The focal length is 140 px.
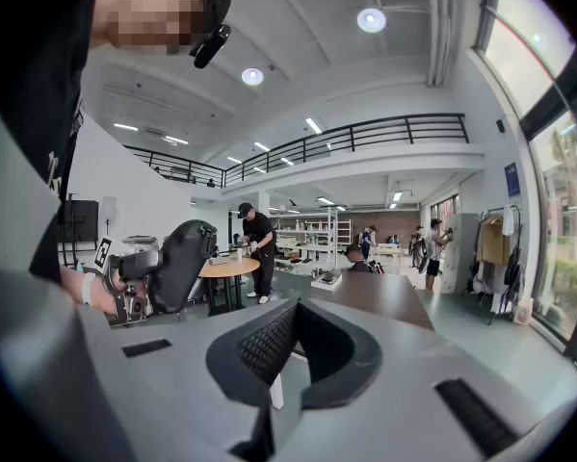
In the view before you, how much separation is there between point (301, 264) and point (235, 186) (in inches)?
138.05

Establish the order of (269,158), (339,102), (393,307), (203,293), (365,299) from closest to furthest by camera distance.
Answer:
(393,307), (365,299), (203,293), (339,102), (269,158)

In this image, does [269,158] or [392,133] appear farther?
[269,158]

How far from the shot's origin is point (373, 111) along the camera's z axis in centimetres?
253.1

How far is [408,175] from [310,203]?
13.300 ft

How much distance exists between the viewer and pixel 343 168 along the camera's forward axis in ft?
9.32

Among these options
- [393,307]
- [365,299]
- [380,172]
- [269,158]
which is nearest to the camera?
[393,307]

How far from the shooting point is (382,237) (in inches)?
219.99

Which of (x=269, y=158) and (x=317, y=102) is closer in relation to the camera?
(x=317, y=102)

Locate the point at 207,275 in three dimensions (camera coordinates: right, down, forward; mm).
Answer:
(-898, 494, 1476)

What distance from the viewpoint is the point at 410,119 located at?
6.623ft

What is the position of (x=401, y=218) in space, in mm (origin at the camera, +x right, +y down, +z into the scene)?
(4768, -546, 5155)

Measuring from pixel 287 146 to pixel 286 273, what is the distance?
379.1cm

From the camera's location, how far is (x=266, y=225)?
2.21 m

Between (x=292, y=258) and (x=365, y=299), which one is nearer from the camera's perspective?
(x=365, y=299)

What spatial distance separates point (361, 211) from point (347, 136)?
3869mm

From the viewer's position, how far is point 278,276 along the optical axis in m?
3.74

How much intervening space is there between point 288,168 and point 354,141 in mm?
1742

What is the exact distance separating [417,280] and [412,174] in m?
2.85

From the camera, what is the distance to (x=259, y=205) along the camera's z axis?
4.32 meters

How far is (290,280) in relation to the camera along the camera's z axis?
340.5 cm

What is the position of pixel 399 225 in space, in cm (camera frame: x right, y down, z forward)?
(468.8, -21.5, 520.2)

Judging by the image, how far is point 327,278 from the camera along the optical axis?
45.12 inches
